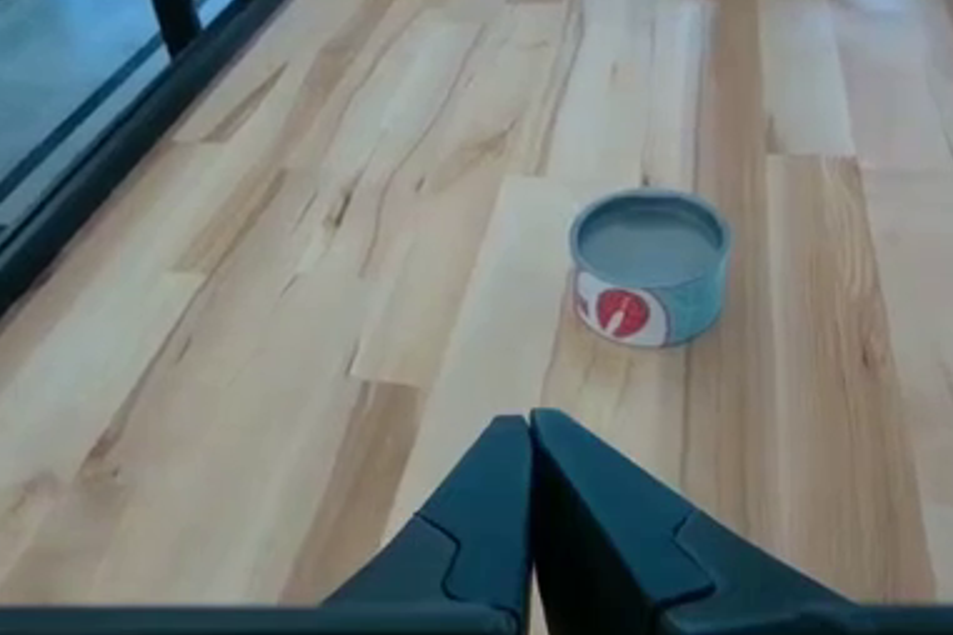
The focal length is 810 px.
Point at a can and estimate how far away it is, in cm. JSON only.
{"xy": [649, 236], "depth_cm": 34.1}
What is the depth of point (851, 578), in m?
0.252
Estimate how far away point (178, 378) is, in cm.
35.4
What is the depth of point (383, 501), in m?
0.295
